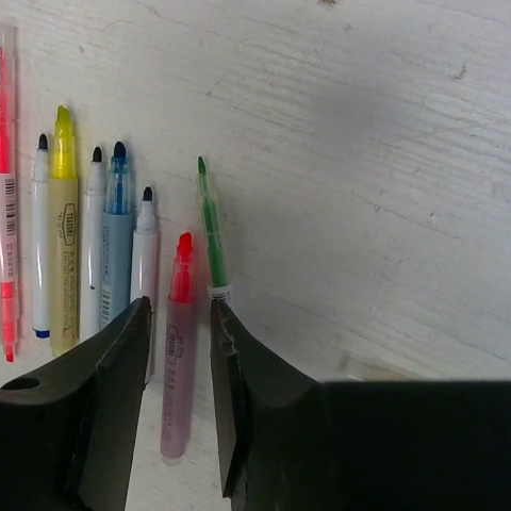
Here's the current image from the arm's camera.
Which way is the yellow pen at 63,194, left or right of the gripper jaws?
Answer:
left
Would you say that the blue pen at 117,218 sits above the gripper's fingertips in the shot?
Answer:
yes
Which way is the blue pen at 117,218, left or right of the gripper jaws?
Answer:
left
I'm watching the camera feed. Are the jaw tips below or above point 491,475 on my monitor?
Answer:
above
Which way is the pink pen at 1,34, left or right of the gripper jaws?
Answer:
left
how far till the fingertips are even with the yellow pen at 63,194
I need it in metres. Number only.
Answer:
0.039
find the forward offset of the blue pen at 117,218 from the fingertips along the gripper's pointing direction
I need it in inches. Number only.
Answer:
1.2
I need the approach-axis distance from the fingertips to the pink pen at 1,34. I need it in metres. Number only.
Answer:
0.080
